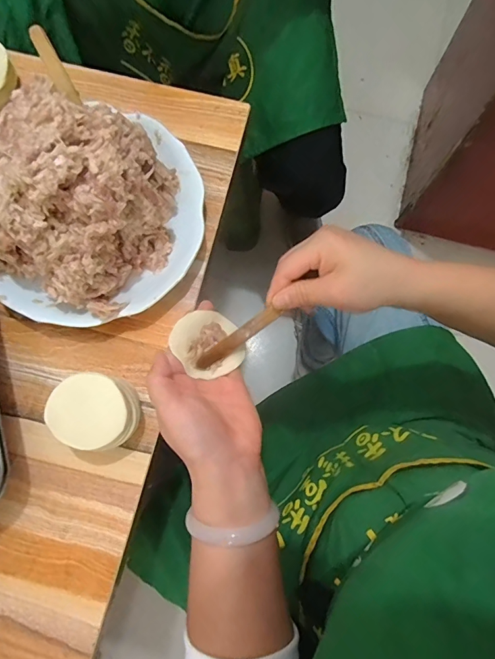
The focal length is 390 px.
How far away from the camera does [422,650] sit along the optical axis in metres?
0.168

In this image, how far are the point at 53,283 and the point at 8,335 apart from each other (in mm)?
86

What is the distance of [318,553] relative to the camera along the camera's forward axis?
1.207 ft

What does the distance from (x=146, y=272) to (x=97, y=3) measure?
501 mm

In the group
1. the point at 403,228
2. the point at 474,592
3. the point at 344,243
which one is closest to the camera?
the point at 474,592

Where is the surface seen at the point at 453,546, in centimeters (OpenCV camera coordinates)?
(11.2, 11.8, 20.4)

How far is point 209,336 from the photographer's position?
0.330 metres

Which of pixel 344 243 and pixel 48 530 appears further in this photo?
pixel 48 530

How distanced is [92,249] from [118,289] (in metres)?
0.054

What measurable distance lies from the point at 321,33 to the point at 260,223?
0.517 meters

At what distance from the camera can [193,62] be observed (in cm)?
63.9

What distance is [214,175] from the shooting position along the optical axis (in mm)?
419

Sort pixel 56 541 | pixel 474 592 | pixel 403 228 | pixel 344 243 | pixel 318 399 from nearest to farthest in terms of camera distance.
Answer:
pixel 474 592 < pixel 344 243 < pixel 56 541 < pixel 318 399 < pixel 403 228

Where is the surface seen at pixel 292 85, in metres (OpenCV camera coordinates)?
(0.068, -0.368, 0.619)

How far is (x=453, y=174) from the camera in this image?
87.4 centimetres

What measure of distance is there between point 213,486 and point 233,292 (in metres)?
0.922

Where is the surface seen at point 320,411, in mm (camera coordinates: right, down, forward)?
(105, 121, 560)

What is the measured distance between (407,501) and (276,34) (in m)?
0.647

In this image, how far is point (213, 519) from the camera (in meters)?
0.262

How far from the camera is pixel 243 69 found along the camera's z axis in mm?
612

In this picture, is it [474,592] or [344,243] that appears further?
[344,243]

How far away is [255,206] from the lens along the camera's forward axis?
1.069 m

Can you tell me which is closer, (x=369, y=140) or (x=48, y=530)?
(x=48, y=530)
